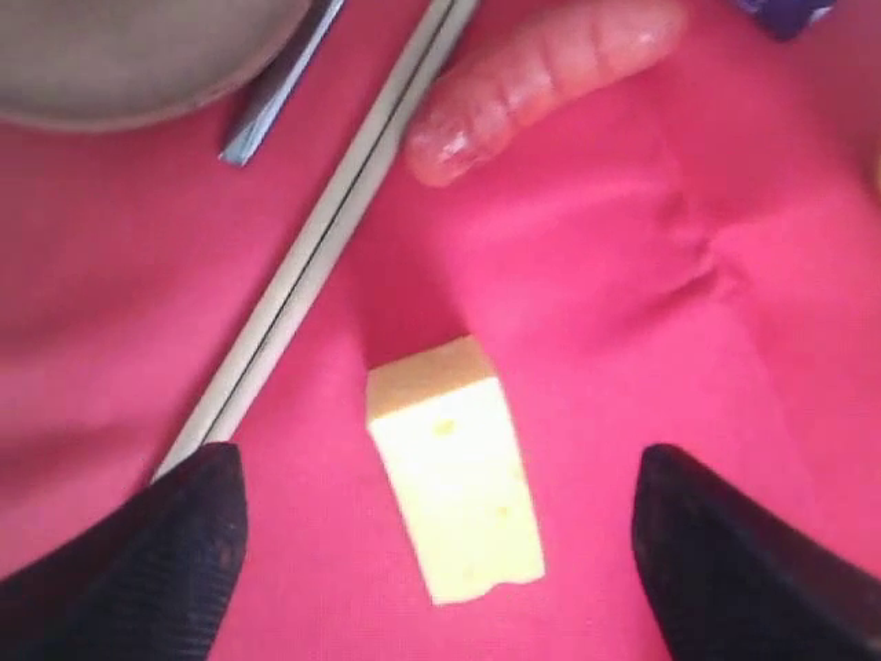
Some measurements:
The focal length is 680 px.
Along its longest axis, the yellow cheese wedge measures 65 mm.
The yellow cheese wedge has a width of 32 mm.
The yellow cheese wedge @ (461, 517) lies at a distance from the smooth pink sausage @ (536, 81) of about 121 mm.
